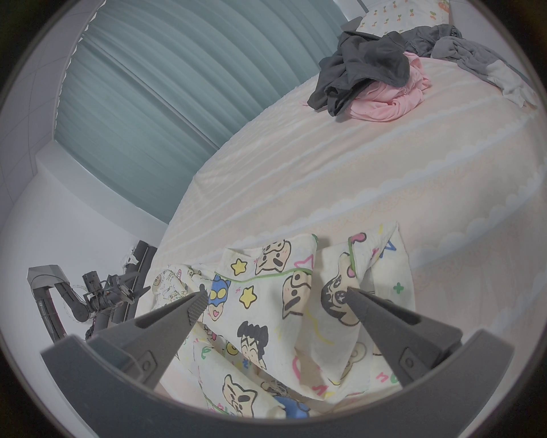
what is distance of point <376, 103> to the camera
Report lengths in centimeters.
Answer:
16.8
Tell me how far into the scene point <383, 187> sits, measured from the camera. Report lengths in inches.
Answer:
5.2
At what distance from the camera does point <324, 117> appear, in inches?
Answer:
11.6
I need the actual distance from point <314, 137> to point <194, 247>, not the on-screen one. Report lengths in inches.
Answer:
16.0
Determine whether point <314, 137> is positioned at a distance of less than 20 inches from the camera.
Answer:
Yes.
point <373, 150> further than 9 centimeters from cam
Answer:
Yes.
